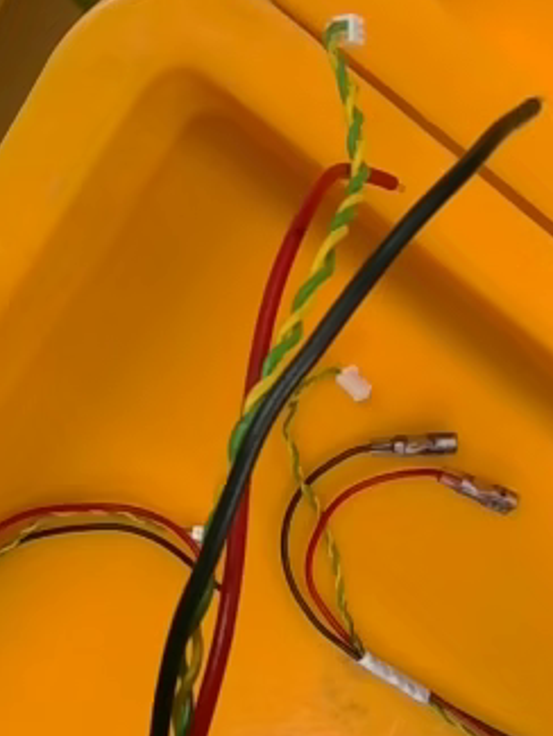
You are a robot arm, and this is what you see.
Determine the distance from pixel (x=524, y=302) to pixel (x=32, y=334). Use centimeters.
12.8 cm
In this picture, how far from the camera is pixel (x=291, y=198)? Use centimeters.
23.1 cm
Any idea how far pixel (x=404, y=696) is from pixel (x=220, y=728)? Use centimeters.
5.7 cm
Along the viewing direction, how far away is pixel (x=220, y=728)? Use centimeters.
26.5 cm
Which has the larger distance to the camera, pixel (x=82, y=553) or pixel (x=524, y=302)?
Pixel (x=82, y=553)
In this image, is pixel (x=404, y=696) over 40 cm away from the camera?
No
